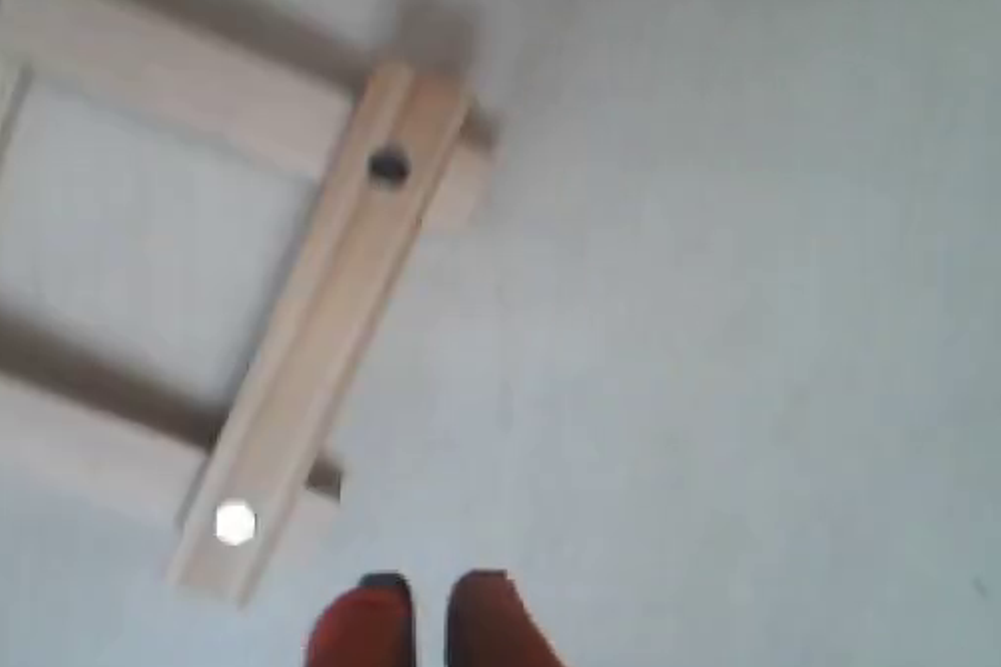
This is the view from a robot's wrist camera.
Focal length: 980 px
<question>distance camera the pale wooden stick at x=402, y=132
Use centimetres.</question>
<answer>~16 cm.</answer>
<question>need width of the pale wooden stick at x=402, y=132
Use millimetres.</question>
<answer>~17 mm.</answer>
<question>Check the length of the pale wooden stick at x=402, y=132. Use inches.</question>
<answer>~4 in.</answer>
